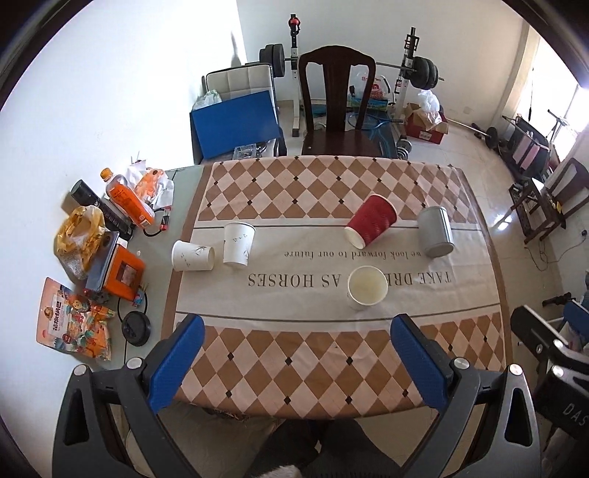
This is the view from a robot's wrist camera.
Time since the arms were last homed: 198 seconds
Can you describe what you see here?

A table with a brown diamond-patterned cover holds several cups, with blue-tipped robot arms at the near edge and chairs and a weight bar in the room around it.

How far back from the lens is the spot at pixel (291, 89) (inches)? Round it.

77 inches.

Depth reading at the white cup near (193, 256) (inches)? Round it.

19 inches.

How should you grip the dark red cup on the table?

Close on its sides gently, using only light force so the cup isn't crushed.

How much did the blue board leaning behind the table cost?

I can't tell what it cost from a photo.

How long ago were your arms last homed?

They were last homed 198 seconds ago.

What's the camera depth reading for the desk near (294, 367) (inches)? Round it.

16 inches.

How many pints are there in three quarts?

There are six pints in three quarts.

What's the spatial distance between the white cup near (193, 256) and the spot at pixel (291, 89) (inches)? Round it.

89 inches.

